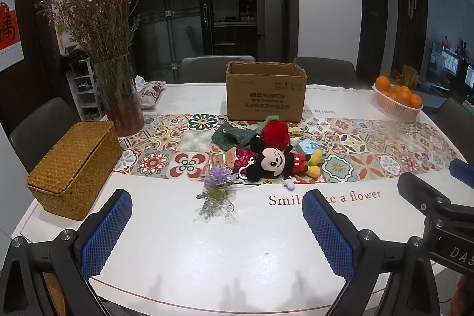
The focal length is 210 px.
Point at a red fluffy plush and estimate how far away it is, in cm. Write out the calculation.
Location: (274, 133)
Edge pixels: (261, 133), (289, 136)
Size in pixels = √((289 - 261)² + (136 - 133)²) = 28 px
Actual size ≈ 7.1 cm
Distance from the camera = focal length × actual size / size in pixels = 210 × 7.1 / 28 = 53.2 cm
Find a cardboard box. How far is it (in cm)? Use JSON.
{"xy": [261, 89], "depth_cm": 57.4}
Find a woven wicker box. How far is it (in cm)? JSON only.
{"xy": [67, 180], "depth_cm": 32.4}
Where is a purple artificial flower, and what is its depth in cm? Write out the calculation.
Location: (218, 176)
Edge pixels: (203, 179), (231, 173)
Size in pixels = √((231 - 203)² + (179 - 173)²) = 29 px
Actual size ≈ 5.4 cm
Distance from the camera = focal length × actual size / size in pixels = 210 × 5.4 / 29 = 39.1 cm
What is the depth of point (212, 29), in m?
1.66
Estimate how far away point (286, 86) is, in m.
0.56
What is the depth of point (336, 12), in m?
1.28
